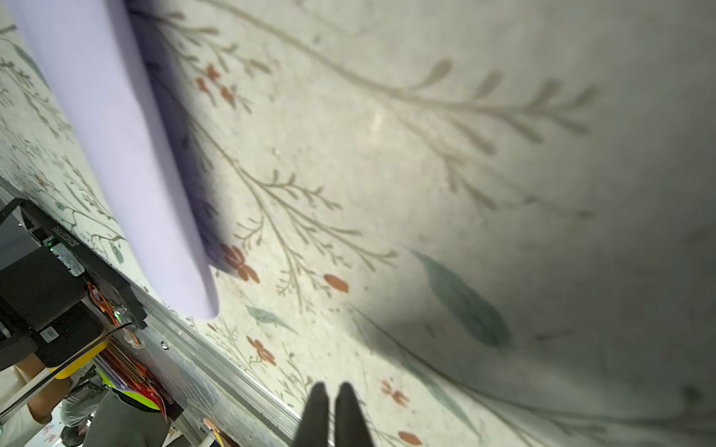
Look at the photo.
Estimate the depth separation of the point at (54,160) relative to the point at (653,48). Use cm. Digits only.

15.0

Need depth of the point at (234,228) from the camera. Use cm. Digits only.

10.6

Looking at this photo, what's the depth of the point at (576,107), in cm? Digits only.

4.3

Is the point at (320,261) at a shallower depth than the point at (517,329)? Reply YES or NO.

NO

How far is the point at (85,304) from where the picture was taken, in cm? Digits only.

31.9

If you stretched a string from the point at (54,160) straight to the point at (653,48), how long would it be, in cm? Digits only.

26.5

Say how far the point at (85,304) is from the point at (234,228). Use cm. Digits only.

33.0

